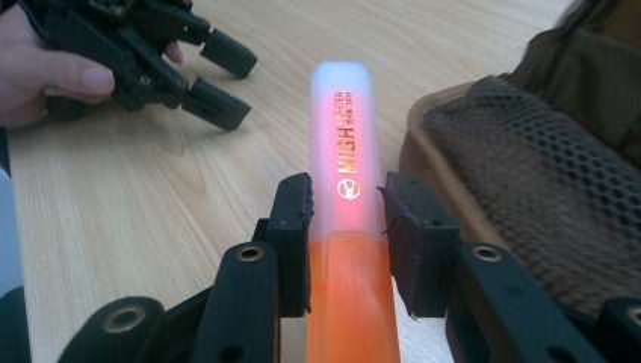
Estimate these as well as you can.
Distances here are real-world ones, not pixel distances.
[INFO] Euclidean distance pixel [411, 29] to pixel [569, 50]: 17.4 centimeters
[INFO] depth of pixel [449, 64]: 27.6 centimeters
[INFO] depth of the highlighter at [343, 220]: 8.5 centimeters
